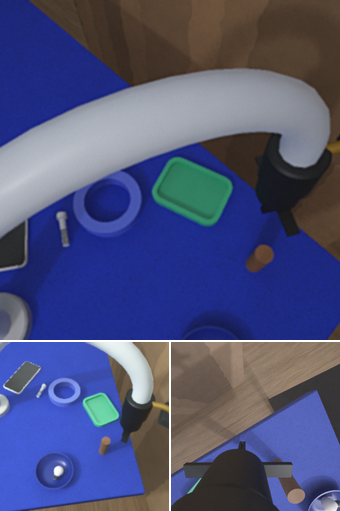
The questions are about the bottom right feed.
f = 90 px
[request] Along the approach vector, what's the offset from the TCP to the bowl at (334, 495) in centimetres?
[reply] 1.4 cm.
[request] Relative to the TCP, is the bowl at (334, 495) off to the right?
(A) No
(B) Yes
[reply] (B) Yes
[request] Is it an upward or downward move in the gripper's image to point at the bowl at (334, 495)?
(A) down
(B) up
[reply] (A) down
